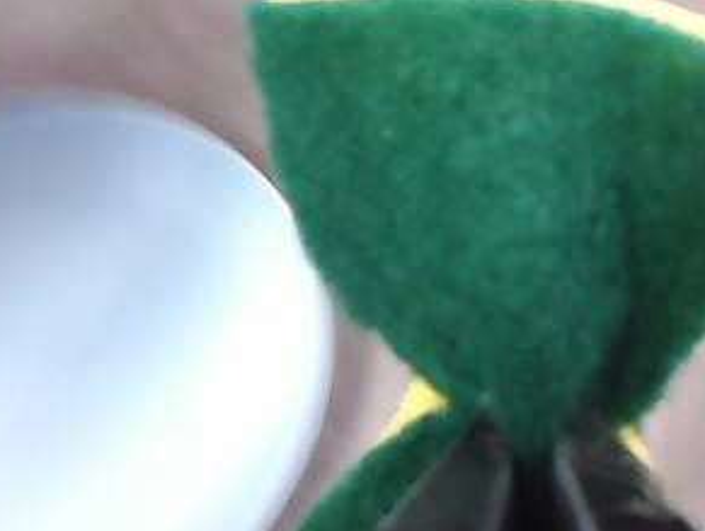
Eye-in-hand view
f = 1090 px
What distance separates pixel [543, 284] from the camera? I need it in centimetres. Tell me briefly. The camera is separated from pixel [543, 284] by 12.7 centimetres.
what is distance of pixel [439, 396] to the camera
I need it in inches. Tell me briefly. From where the picture was taken, pixel [439, 396] is about 5.2 inches away.
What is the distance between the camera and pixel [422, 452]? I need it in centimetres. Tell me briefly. Pixel [422, 452] is at a depth of 12.7 centimetres.
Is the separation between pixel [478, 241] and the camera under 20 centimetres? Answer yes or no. yes
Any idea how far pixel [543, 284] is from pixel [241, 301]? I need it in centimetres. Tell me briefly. The distance of pixel [543, 284] from pixel [241, 301] is about 26.2 centimetres.
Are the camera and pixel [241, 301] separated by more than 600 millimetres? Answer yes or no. no
